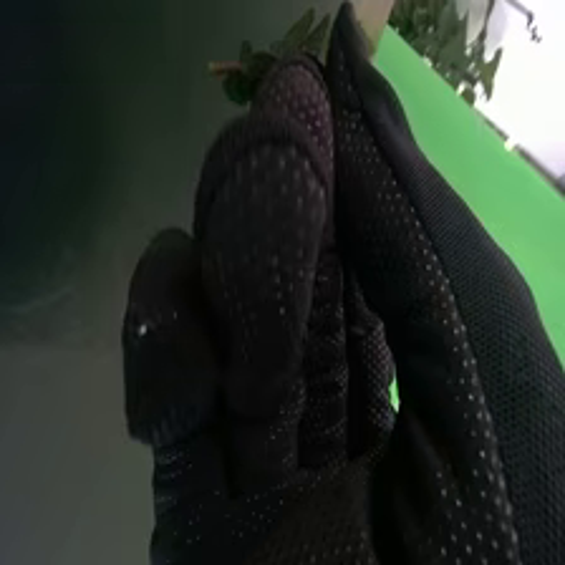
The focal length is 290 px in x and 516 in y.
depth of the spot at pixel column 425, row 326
0.061 m
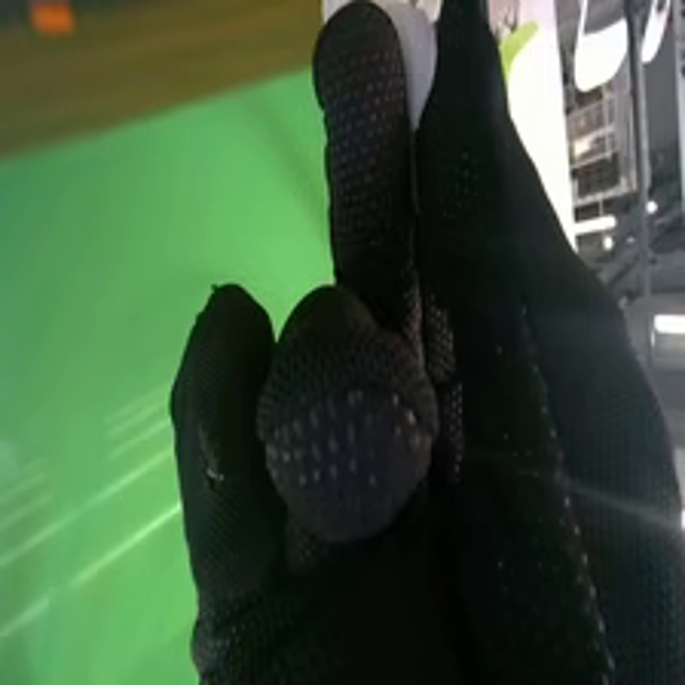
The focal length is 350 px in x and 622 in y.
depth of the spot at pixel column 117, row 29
0.214 m
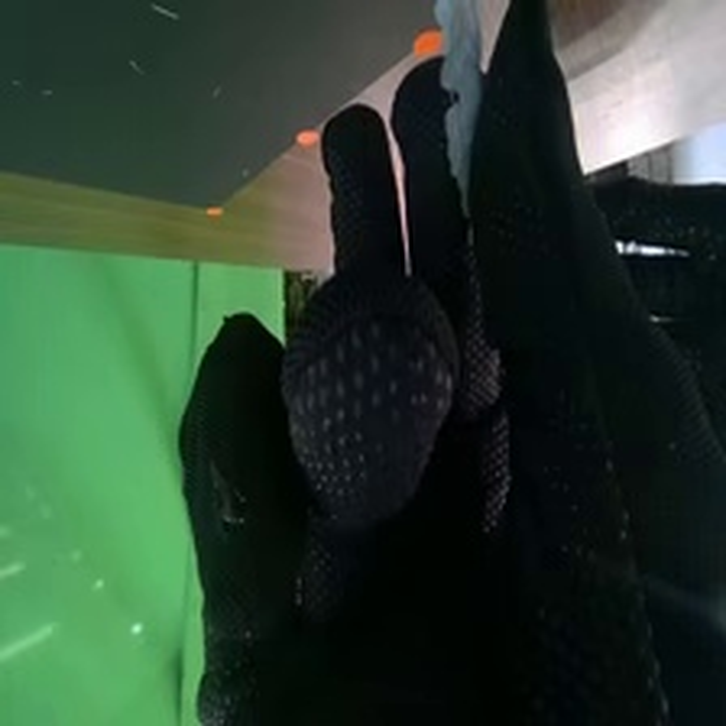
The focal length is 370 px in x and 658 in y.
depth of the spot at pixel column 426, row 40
0.175 m
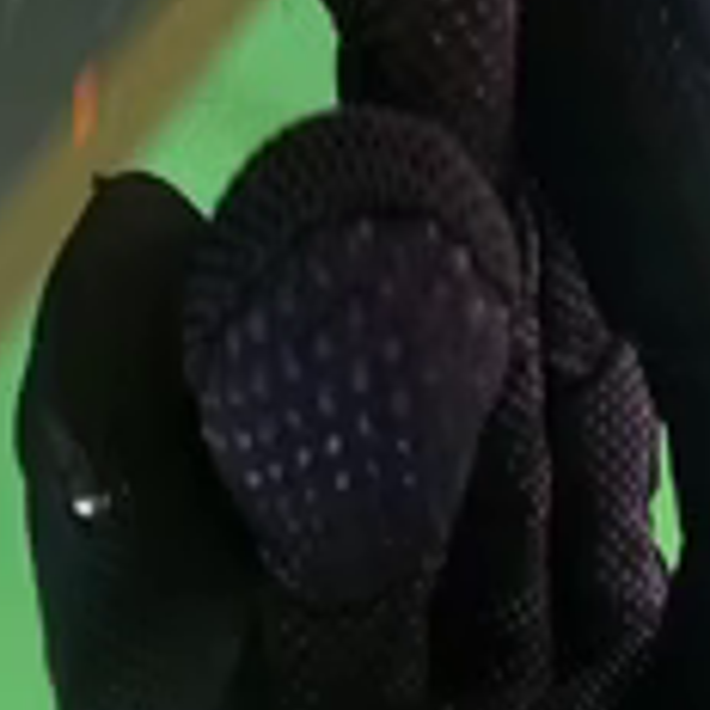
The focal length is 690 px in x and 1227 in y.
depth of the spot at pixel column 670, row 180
0.062 m
